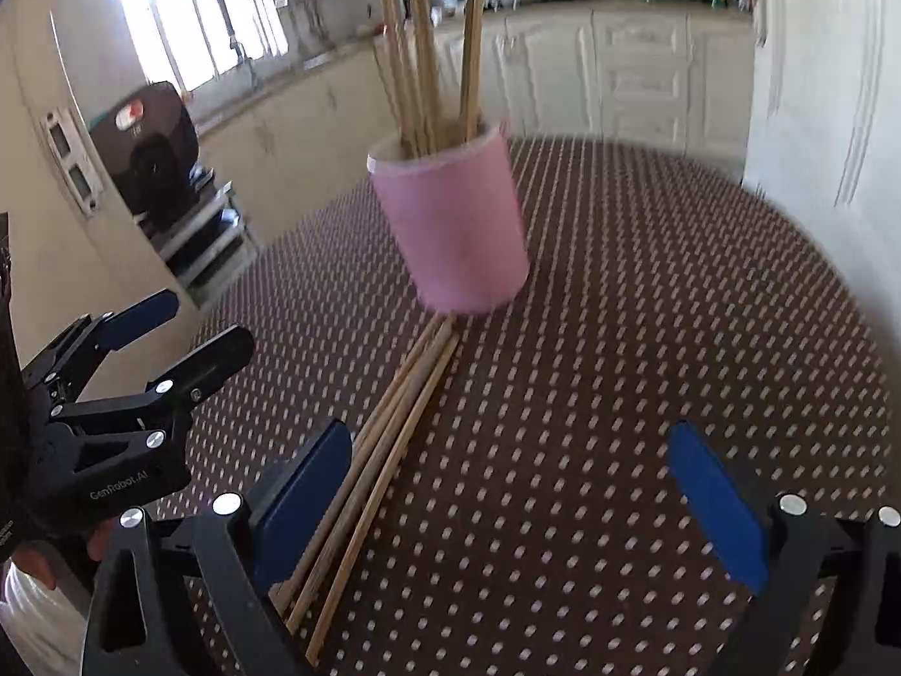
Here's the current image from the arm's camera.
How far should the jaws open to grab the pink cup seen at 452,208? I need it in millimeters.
About 77 millimeters, judging by the image.
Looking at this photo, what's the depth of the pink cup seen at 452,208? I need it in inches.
Roughly 8.1 inches from the viewpoint.
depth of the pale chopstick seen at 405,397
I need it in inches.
I'd estimate 8.4 inches.
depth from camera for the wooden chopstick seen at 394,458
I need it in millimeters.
Maybe 190 millimeters.
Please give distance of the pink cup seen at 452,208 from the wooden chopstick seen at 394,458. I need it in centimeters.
13.4 centimeters
